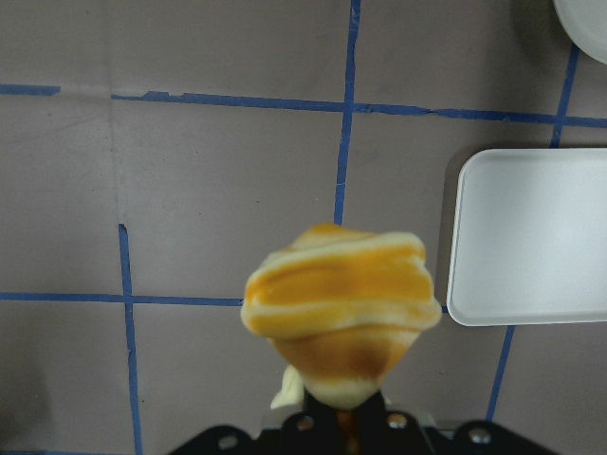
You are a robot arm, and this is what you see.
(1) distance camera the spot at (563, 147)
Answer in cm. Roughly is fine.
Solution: 50
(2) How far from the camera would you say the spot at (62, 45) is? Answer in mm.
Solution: 441
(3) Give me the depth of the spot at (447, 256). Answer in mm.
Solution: 532
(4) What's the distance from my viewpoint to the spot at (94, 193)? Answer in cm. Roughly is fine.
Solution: 49
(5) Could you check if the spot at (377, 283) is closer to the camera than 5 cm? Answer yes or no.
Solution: no
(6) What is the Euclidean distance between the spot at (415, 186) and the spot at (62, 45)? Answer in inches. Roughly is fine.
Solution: 16
